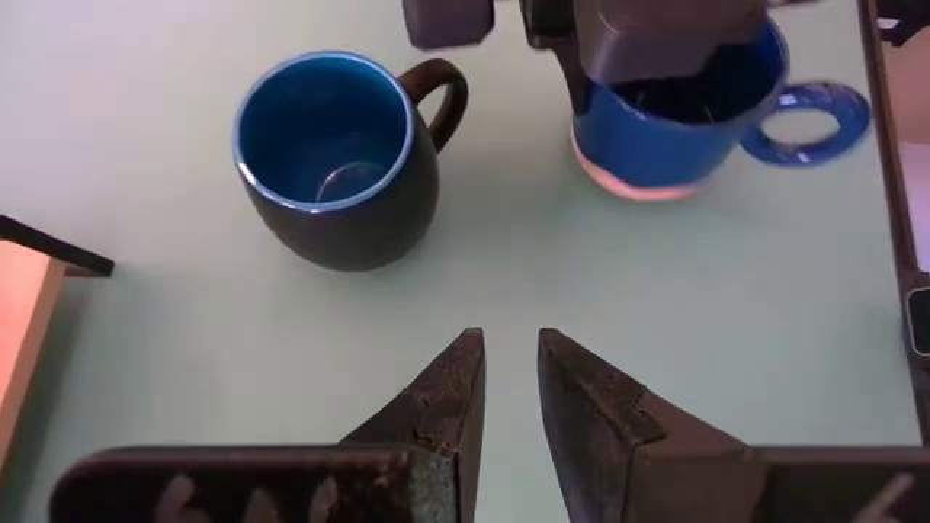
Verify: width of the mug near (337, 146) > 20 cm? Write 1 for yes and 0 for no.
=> 0
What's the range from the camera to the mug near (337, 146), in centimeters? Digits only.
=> 29.0
